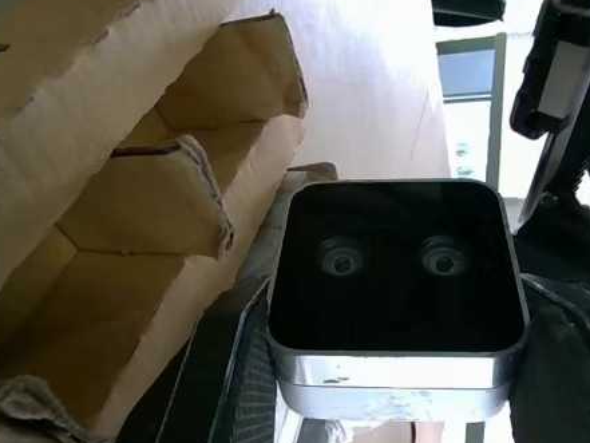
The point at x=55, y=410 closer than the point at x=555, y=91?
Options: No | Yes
Yes
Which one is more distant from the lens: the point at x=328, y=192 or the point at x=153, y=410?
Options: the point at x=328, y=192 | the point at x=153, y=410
the point at x=328, y=192
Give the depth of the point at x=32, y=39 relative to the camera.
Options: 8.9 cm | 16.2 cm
8.9 cm
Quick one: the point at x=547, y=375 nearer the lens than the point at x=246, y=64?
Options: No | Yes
Yes
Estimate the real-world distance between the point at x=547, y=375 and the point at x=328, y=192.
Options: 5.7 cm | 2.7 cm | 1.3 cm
5.7 cm
